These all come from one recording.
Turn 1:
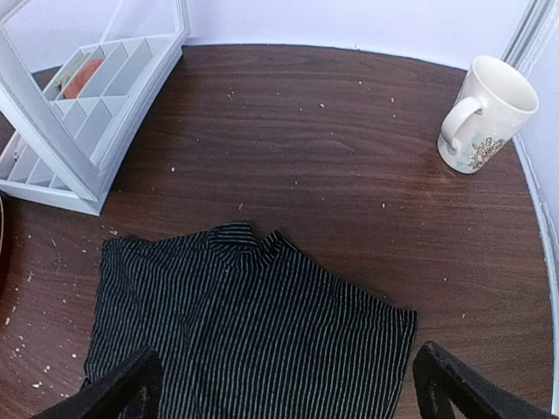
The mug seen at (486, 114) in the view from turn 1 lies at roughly 25.1 cm from the camera.
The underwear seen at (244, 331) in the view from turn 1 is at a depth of 27.1 cm.
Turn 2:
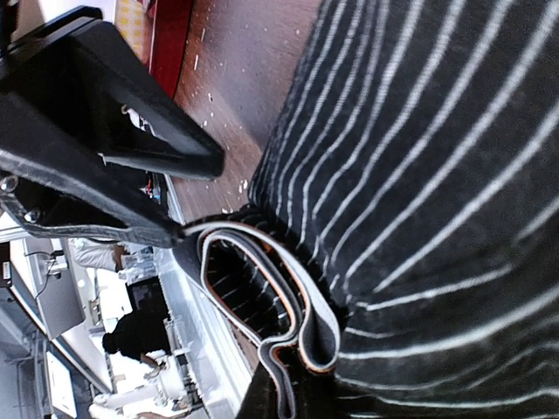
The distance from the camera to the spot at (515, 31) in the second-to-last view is 36.2 cm.
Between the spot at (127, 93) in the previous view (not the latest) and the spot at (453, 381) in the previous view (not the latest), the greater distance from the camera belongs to the spot at (127, 93) in the previous view (not the latest).
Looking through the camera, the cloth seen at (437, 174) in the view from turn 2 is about 4.5 cm away.
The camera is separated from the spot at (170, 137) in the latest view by 10.2 cm.
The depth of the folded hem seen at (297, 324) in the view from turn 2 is 7.9 cm.
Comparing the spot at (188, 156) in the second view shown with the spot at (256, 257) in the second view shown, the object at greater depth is the spot at (188, 156) in the second view shown.
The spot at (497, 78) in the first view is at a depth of 27.6 cm.
